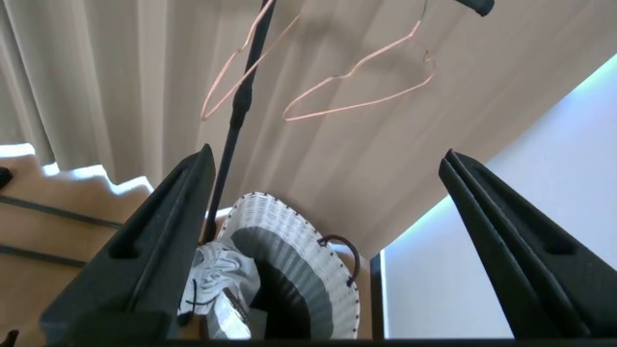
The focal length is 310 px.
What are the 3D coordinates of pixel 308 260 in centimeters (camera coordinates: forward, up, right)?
(96.0, -25.9, -0.4)

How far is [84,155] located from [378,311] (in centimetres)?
125.0

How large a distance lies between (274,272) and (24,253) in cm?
76.5

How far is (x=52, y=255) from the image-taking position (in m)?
0.96

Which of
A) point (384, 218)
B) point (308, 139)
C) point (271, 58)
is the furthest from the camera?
point (384, 218)

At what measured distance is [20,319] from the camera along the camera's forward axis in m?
0.85

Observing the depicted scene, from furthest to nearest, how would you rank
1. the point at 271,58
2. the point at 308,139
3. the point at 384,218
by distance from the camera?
the point at 384,218, the point at 308,139, the point at 271,58

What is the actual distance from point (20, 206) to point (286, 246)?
0.87 meters

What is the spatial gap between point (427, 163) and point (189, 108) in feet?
2.67

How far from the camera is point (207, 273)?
26.66 inches

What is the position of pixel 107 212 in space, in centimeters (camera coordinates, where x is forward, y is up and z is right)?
(109.9, -13.0, -70.9)

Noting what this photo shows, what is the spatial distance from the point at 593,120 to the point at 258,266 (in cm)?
102.7

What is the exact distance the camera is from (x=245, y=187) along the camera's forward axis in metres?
1.22

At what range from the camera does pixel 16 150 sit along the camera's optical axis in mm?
1064

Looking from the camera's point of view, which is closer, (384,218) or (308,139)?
(308,139)

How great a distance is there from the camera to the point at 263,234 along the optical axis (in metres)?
1.03

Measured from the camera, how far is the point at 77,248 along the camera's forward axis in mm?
1004

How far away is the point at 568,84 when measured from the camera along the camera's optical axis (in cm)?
84.8

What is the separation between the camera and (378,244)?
4.625 ft

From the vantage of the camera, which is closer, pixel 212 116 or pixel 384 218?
pixel 212 116

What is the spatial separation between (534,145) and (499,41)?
286 millimetres

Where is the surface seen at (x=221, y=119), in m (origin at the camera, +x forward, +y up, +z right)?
(0.955, 0.171, -0.266)

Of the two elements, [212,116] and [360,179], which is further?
[360,179]
